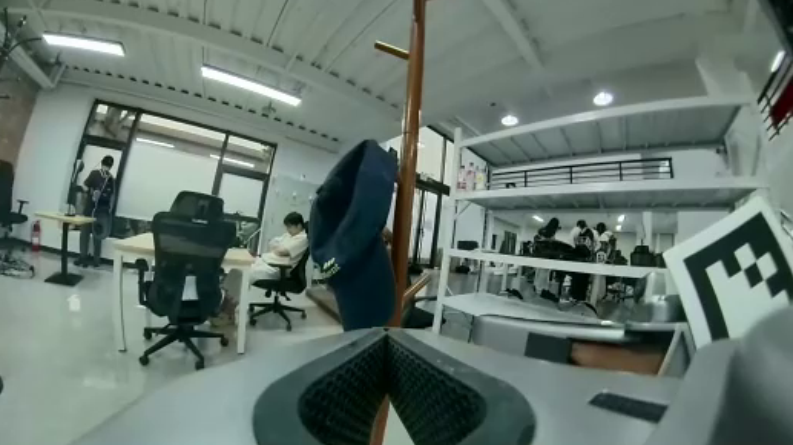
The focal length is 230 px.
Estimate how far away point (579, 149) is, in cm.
137.5
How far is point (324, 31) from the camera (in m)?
1.843
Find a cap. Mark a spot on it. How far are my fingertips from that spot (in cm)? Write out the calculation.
Where the fingertips would meet: pixel (396, 323), depth ≈ 11.0 cm
Cap: pixel (353, 235), depth ≈ 29.1 cm
Forward = object depth - fingertip depth = 29.1 - 11.0 = 18.1 cm
Right of the fingertips ≈ -4.2 cm
Down from the fingertips ≈ -3.1 cm
Straight-line distance = √(forward² + right² + down²) = √(18.1² + (-4.2)² + (-3.1)²) = 18.8 cm
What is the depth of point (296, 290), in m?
2.317
